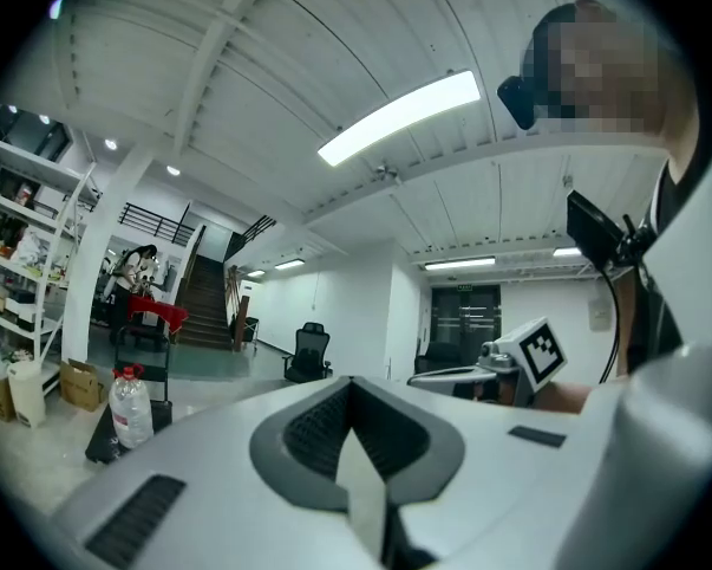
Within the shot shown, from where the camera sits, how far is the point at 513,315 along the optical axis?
11.414ft

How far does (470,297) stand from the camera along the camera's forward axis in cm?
428.8

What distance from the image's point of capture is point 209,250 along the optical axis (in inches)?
262.30

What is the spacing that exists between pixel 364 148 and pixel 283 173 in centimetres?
125.1

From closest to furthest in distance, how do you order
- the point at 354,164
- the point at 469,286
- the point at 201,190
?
the point at 354,164 < the point at 469,286 < the point at 201,190

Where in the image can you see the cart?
[98, 442]

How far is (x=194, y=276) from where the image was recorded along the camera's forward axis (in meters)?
4.397

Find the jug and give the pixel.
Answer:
(129,407)

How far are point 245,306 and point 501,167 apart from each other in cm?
482.0

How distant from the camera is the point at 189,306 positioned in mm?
3336

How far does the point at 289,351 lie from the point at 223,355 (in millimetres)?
1598

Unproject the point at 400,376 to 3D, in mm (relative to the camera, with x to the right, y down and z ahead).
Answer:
(835, 1689, 3005)

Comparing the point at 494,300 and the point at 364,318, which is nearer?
the point at 364,318

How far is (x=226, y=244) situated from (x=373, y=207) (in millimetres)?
8314

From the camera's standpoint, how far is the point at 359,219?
2.688 m

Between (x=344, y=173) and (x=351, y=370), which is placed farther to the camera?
(x=351, y=370)

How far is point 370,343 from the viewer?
2793mm

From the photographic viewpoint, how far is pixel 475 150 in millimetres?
1206

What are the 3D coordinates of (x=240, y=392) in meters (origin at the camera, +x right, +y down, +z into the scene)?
(-1.474, 1.356, 1.804)
